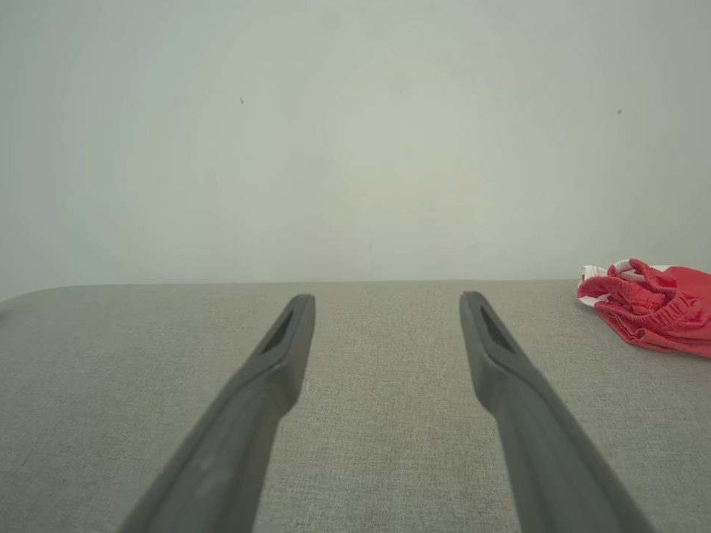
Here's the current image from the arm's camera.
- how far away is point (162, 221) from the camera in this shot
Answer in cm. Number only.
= 74.0
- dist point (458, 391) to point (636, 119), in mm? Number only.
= 525
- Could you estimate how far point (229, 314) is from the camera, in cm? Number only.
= 43.3
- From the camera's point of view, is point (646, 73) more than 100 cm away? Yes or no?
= No.
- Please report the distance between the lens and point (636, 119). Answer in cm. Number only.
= 50.5
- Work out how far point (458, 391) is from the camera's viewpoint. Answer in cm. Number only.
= 26.4
